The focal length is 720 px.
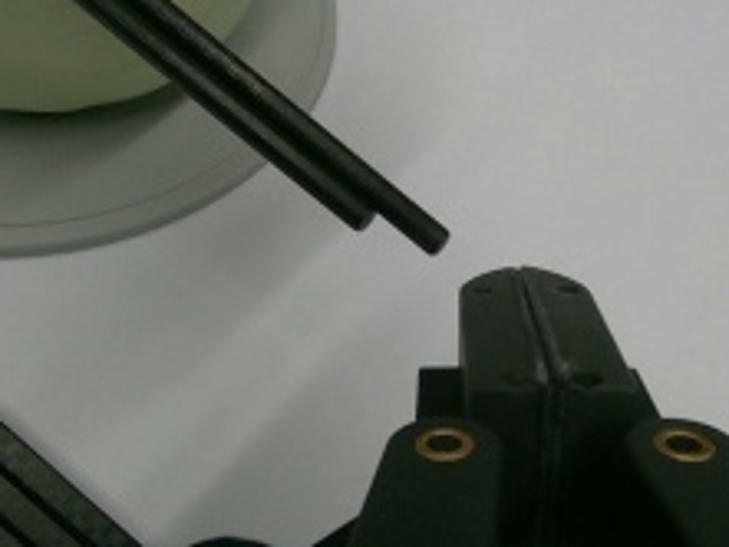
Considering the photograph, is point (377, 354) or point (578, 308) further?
point (377, 354)

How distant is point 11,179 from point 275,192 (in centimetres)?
6.0

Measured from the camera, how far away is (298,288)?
17.8cm

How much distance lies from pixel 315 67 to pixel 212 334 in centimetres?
8.2

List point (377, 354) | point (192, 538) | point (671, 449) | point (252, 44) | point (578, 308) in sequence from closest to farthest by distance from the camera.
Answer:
point (671, 449)
point (578, 308)
point (192, 538)
point (377, 354)
point (252, 44)

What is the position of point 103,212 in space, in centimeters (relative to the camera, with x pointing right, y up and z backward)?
(-6.0, 1.4, -17.7)

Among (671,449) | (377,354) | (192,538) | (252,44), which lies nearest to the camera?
(671,449)

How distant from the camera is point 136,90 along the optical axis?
17.0 cm

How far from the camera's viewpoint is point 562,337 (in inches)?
3.48

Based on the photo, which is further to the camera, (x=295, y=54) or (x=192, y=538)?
(x=295, y=54)

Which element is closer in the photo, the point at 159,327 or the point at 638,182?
the point at 159,327

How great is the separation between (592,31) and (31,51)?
170 millimetres

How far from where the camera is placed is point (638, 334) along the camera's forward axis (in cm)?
18.3

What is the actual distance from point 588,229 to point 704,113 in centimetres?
6.8

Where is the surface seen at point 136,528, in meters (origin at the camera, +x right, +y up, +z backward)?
(-0.045, -0.052, -0.150)

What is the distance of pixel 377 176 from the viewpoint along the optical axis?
10.7cm

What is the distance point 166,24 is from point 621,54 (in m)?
0.167

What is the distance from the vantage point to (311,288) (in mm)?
178

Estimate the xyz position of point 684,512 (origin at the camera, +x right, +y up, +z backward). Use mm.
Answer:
(27, -21, -58)

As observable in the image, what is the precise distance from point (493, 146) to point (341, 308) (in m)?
0.068

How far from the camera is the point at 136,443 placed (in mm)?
158

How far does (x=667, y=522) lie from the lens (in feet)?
0.192

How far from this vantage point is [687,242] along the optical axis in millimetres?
199
